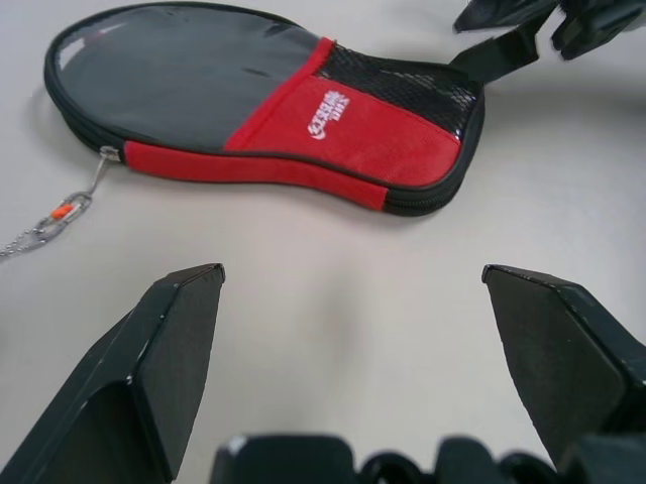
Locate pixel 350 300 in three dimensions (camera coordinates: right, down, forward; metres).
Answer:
(0.014, 0.028, 0.194)

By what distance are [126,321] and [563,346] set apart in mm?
77

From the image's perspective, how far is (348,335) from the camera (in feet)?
0.598

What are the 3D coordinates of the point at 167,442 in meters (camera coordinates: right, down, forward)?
(-0.026, 0.033, 0.066)

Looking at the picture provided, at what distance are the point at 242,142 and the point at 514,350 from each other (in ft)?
0.602

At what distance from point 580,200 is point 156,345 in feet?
0.866

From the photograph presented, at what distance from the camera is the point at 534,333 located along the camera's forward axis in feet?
0.265

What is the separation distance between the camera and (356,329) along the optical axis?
184 millimetres

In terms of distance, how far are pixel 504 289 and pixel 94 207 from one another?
21.1 centimetres

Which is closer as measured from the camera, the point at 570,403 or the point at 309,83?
the point at 570,403

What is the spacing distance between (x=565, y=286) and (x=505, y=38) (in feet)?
0.807

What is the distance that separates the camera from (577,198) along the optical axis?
245 mm

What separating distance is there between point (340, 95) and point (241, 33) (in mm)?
107

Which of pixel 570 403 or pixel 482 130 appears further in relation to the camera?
pixel 482 130

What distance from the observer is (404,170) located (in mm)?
222

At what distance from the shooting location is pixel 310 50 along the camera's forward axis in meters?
0.288

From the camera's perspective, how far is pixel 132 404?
5.9cm

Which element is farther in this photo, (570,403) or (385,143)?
(385,143)

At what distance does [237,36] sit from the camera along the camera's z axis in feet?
0.978

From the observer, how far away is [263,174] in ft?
0.745

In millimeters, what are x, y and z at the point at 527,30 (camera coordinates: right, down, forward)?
(131, -137, 251)
